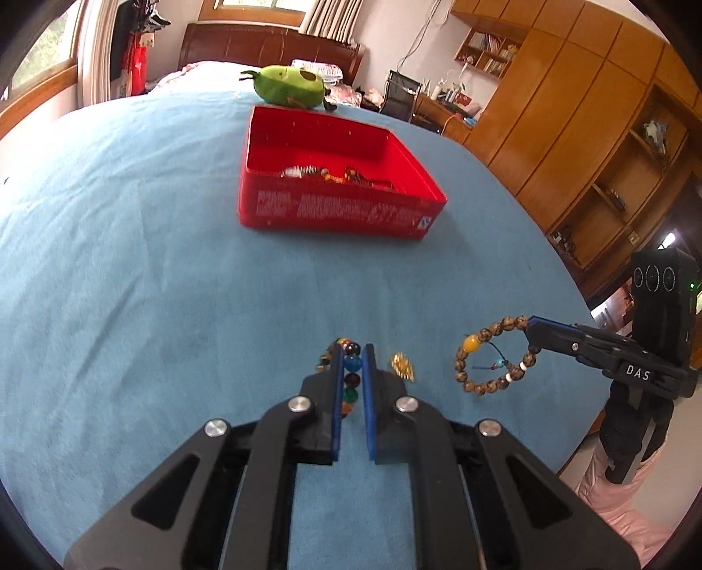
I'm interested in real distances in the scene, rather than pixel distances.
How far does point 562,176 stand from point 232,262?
191.9 cm

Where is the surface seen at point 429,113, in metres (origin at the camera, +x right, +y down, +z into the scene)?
(0.796, -1.795, 2.269)

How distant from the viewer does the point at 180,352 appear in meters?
0.174

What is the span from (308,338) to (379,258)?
0.451 feet

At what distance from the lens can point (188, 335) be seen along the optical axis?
0.603 feet

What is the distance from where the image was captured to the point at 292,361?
206 mm

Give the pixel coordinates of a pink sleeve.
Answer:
(614,487)

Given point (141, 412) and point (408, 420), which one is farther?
point (141, 412)

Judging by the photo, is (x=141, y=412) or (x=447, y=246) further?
(x=447, y=246)

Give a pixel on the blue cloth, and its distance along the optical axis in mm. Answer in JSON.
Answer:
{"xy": [154, 272], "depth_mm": 199}

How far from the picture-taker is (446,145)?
77.9 centimetres

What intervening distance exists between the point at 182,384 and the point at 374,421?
0.526 feet

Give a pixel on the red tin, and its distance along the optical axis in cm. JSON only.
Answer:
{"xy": [334, 215], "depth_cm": 29.0}

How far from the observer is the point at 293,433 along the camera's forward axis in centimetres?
7.0

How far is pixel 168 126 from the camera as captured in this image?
34.9 cm

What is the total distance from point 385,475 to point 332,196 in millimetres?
264

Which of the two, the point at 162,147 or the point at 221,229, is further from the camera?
the point at 162,147

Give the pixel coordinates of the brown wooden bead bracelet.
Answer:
(492, 355)

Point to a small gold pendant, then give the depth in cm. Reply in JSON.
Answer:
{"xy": [402, 366], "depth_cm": 23.4}

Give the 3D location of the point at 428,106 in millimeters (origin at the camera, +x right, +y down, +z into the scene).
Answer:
(790, -1896, 2270)

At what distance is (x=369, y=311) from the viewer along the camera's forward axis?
262 mm

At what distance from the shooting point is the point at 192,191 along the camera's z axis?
272 mm
